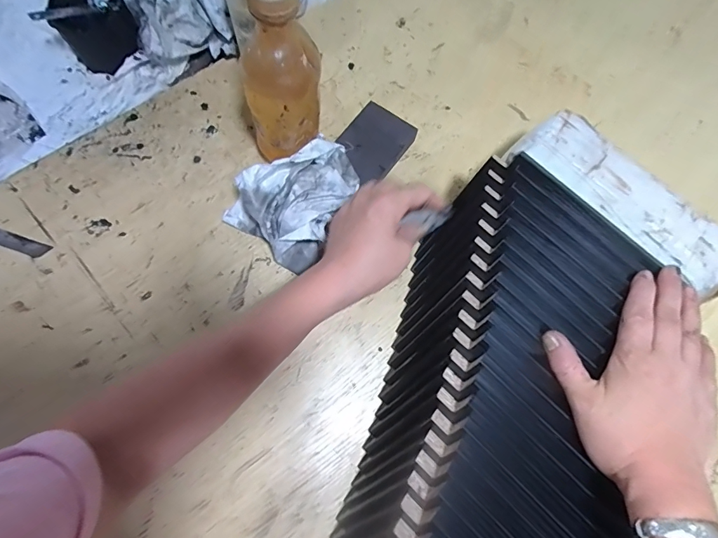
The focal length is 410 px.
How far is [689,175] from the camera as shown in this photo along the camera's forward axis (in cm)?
52.2

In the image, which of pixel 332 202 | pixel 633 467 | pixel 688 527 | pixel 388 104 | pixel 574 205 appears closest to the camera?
pixel 688 527

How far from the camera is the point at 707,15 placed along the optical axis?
58.9 centimetres

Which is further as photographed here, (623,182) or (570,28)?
(570,28)

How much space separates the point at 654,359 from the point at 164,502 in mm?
432

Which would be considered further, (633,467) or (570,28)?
(570,28)

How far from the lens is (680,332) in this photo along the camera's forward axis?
31.8cm

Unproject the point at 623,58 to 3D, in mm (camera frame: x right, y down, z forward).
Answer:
(357, -286, 563)

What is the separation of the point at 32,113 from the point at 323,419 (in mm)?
511

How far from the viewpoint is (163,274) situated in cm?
43.5

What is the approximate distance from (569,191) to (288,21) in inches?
11.09

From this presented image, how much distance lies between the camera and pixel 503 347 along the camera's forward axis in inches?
12.97

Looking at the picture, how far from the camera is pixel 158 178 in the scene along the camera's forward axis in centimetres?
47.2

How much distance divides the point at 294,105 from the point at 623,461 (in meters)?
0.38

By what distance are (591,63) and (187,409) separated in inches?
24.96

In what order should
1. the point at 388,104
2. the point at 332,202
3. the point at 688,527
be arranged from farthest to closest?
the point at 388,104 > the point at 332,202 > the point at 688,527

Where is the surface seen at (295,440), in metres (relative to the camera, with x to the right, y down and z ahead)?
(-0.064, 0.169, 0.399)

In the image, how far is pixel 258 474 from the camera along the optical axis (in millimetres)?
388

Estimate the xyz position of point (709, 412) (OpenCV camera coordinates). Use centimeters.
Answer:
(25.1, 10.3, 30.0)

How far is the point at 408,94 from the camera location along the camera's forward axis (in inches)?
20.72

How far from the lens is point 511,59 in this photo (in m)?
0.55

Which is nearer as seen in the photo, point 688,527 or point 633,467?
point 688,527

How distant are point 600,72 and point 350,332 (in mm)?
485
